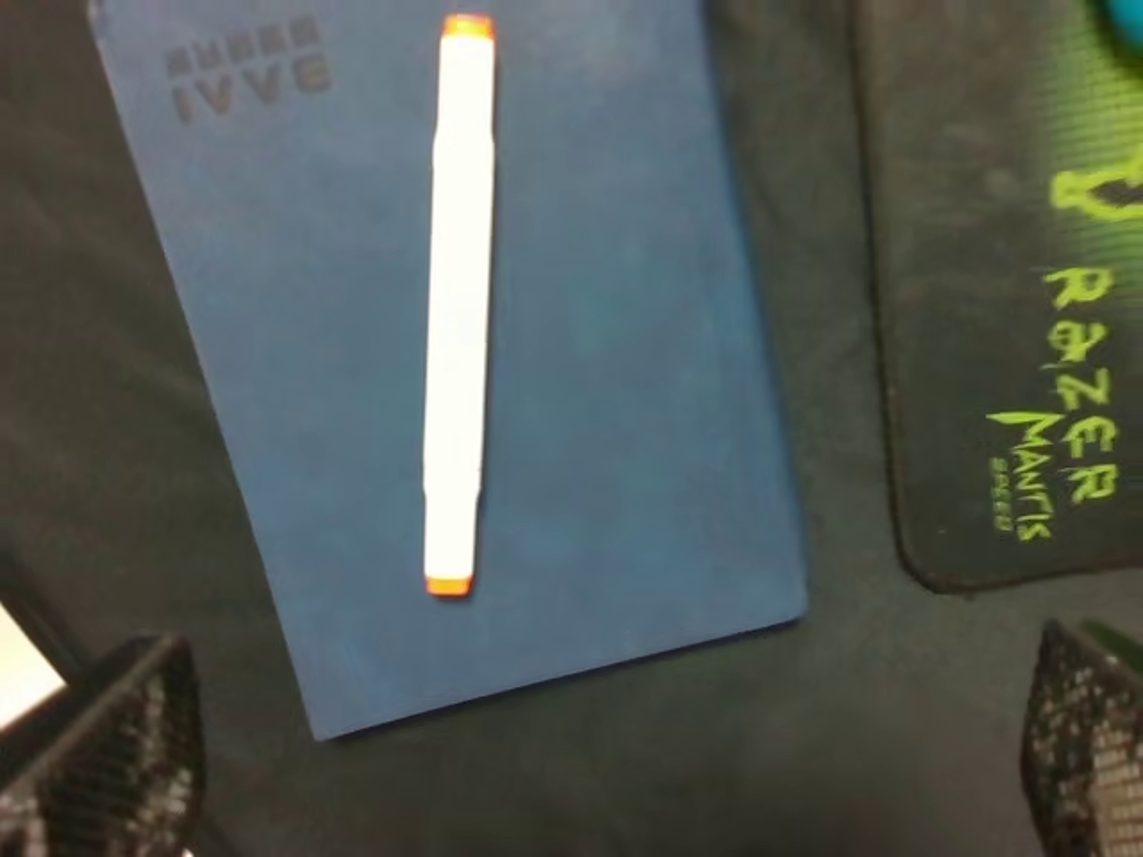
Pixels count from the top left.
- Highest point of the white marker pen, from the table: 2.2 cm.
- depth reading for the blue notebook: 31.6 cm.
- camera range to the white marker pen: 29.1 cm.
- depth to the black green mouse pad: 31.6 cm.
